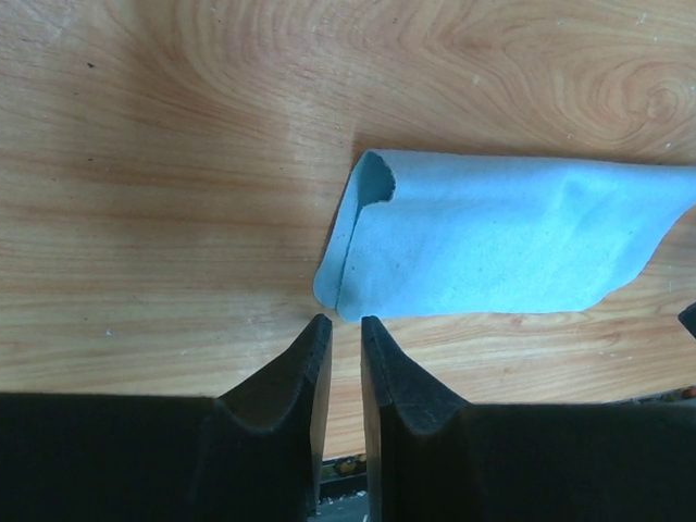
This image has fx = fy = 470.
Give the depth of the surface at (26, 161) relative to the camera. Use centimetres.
9.8 centimetres
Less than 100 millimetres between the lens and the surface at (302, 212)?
nope
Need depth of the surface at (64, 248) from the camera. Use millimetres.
111 millimetres
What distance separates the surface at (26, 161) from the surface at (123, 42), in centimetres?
3.2 centimetres
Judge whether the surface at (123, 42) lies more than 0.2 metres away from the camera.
nope
